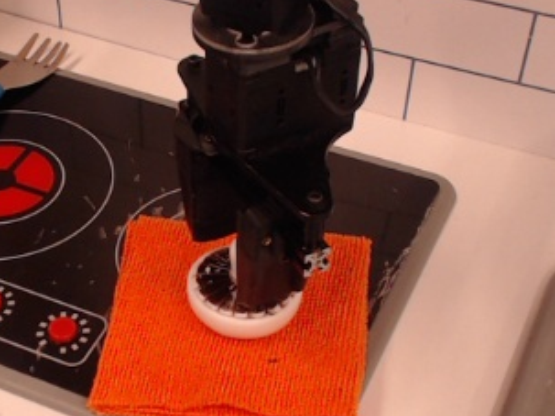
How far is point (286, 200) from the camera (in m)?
0.364
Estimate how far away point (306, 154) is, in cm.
38.0
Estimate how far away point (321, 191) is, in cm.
36.5
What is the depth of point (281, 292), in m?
0.416
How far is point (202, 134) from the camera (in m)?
0.419
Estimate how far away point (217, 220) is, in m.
0.445
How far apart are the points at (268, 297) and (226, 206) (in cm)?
4.7
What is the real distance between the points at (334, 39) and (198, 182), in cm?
8.7
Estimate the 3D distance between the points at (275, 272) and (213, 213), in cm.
4.7
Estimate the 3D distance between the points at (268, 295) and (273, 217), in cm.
4.5
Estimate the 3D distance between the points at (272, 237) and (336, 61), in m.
0.063
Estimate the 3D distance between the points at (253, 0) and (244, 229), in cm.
8.1
